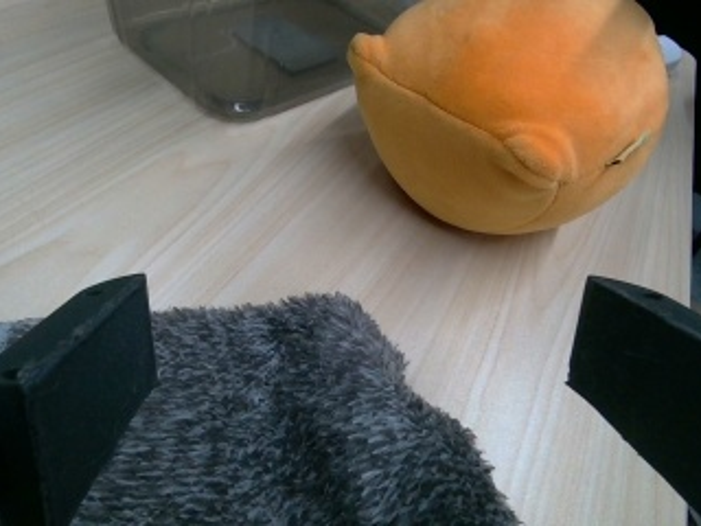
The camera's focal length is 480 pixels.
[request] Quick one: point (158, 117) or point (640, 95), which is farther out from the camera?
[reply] point (158, 117)
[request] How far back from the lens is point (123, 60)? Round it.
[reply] roughly 0.28 metres
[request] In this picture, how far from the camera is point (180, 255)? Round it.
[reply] roughly 0.20 metres
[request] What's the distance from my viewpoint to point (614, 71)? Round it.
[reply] roughly 0.19 metres
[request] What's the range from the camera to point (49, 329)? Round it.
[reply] roughly 0.07 metres
